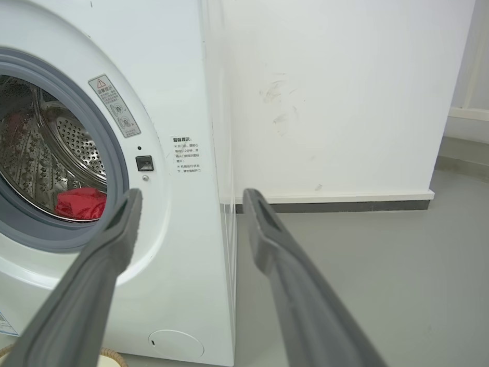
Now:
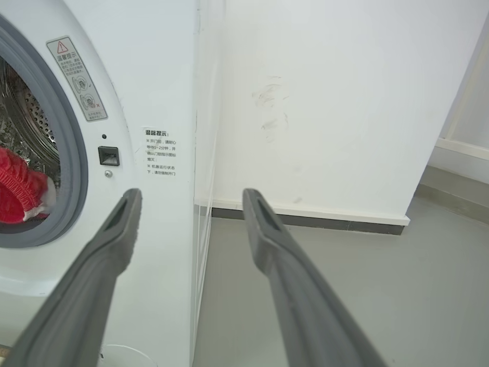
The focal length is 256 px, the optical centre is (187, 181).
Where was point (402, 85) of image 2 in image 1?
[405, 63]
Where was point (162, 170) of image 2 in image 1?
[189, 168]
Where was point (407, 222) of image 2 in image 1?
[431, 195]
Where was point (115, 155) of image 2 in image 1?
[149, 162]
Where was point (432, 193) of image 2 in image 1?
[457, 164]
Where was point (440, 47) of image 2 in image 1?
[437, 21]
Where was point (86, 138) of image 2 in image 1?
[124, 151]
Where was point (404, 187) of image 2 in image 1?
[424, 161]
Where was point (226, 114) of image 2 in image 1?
[237, 114]
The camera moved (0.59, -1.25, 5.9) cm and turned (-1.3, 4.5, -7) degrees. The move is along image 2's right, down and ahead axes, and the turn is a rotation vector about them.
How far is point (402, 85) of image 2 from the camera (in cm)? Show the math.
Match in image 1: (405, 63)
Lens distortion: too large to triangulate
Estimated depth ≈ 71.8 cm
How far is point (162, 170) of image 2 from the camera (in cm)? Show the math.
Match in image 1: (189, 168)
Lens distortion: small
Without the rotation = (189, 168) rotated by (1.3, -4.5, 7) degrees = (171, 161)
Parallax in x = 171 − 162 = 9 px, too small to triangulate
Estimated depth ≈ 26.4 cm
